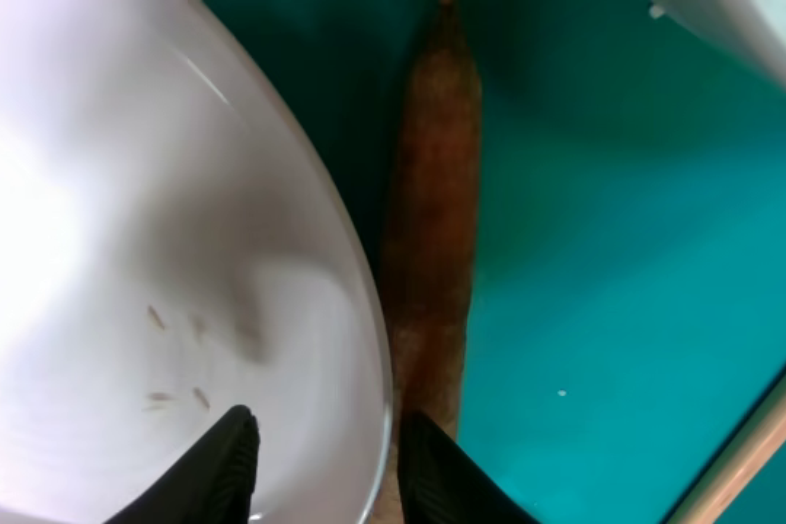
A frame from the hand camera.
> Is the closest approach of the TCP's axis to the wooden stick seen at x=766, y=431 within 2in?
No
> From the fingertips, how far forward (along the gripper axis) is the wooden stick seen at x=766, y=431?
Approx. 1.4cm
